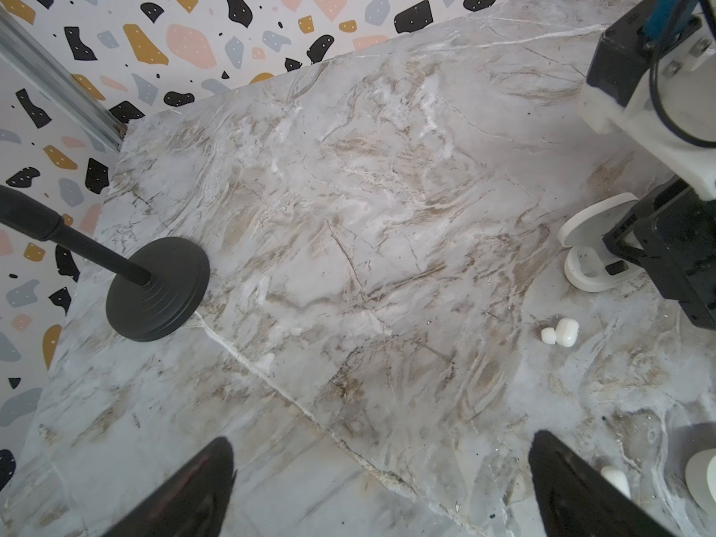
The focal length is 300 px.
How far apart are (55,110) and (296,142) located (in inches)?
15.22

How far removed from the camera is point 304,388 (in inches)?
10.36

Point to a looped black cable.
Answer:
(707, 144)

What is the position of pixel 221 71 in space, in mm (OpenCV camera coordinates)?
(-215, -293, 514)

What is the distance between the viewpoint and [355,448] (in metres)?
0.23

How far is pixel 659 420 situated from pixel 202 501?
0.893 feet

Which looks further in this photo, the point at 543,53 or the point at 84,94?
the point at 84,94

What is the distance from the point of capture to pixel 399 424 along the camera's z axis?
0.23 meters

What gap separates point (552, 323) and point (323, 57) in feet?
1.64

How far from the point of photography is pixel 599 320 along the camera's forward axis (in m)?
0.22

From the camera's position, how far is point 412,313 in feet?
0.88

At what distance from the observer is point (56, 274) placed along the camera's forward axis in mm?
447

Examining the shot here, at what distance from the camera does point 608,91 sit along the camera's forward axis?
0.16 meters

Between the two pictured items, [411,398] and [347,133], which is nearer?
[411,398]

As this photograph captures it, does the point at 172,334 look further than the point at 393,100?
No

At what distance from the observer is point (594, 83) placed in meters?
0.16

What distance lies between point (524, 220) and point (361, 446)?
0.780ft

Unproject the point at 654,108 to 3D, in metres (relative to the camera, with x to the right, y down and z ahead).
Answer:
(0.149, -0.075, 0.143)
